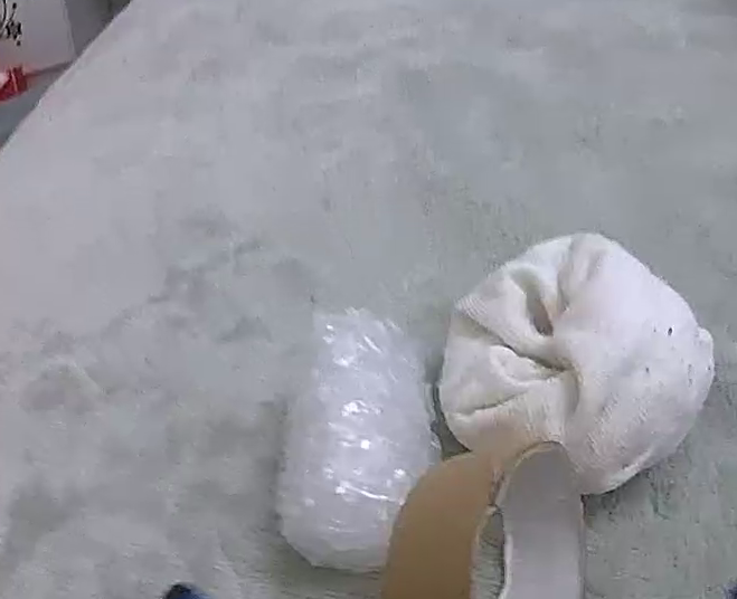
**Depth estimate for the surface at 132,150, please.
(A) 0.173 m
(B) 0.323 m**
(B)

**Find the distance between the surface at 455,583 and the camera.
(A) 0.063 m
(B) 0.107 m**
(B)

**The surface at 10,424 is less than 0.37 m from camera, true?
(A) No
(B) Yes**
(B)

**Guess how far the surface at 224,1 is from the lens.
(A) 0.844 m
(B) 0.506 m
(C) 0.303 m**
(B)

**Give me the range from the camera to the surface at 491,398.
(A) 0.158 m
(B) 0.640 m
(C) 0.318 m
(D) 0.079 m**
(A)

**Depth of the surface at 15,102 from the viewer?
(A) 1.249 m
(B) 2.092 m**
(A)

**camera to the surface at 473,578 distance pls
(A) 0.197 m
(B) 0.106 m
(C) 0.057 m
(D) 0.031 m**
(B)

